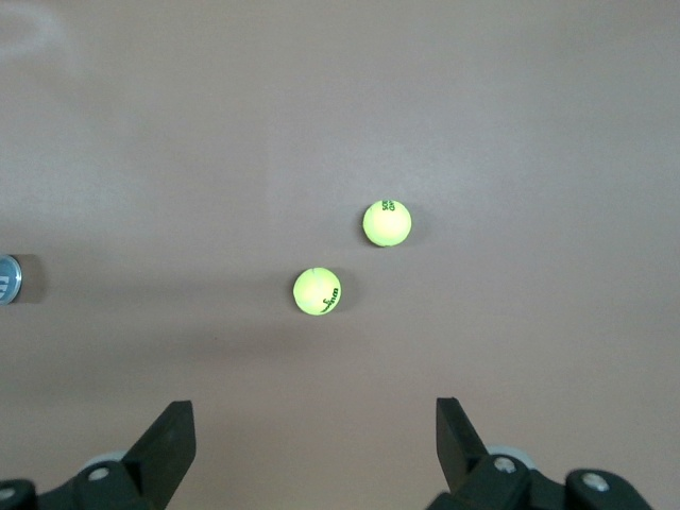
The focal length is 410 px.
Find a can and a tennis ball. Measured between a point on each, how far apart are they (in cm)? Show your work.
Can: pixel (11, 270), depth ≈ 60.6 cm
Tennis ball: pixel (317, 286), depth ≈ 56.9 cm
Difference across the image ≈ 45.9 cm
Depth difference = 60.6 - 56.9 = 3.7 cm
Distance = √(difference across the image² + depth difference²) = √(45.9² + 3.7²) = 46.0 cm
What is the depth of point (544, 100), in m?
0.60
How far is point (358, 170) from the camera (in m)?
0.61
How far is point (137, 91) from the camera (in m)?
0.60
